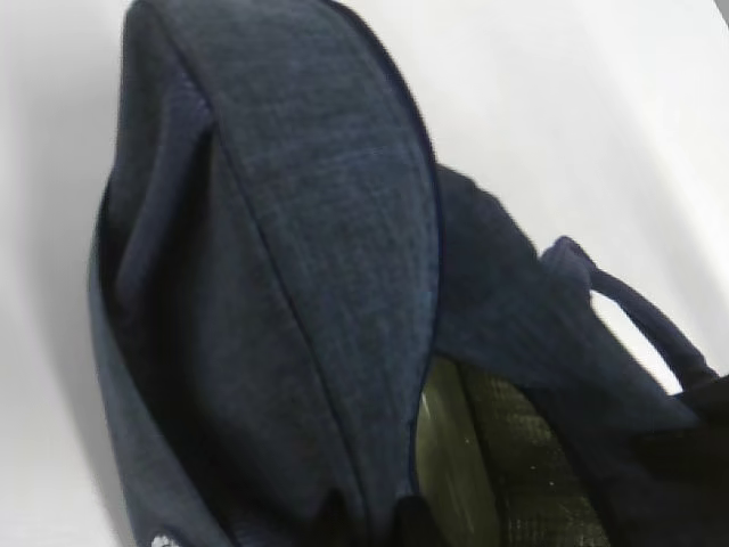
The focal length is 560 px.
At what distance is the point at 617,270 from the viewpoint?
0.476 metres

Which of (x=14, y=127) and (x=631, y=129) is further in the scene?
(x=631, y=129)

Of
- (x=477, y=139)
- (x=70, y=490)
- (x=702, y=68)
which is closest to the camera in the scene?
(x=70, y=490)

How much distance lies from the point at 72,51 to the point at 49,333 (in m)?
0.150

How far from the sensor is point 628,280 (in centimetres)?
48.0

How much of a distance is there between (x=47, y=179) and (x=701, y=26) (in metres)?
0.648

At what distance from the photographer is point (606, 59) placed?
52.0cm

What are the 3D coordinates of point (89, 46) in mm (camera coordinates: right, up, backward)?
(-150, 114, -308)

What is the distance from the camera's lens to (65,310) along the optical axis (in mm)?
280

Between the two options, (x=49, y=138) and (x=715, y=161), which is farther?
(x=715, y=161)

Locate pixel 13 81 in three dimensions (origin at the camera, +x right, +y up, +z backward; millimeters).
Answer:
(-181, 90, -292)

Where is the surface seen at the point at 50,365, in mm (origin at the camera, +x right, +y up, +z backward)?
(-153, -54, -276)

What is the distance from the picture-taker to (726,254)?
555 mm

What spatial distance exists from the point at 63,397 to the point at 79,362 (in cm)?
1.8

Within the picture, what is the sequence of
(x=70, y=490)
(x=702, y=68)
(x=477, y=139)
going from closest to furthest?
(x=70, y=490), (x=477, y=139), (x=702, y=68)

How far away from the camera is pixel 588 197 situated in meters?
0.475

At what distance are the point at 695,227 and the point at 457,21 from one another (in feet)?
1.000

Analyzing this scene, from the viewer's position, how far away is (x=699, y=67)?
0.593 metres

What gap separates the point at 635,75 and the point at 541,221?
206mm

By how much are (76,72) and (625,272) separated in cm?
43.1

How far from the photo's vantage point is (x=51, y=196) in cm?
28.6

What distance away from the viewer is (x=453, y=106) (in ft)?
1.391
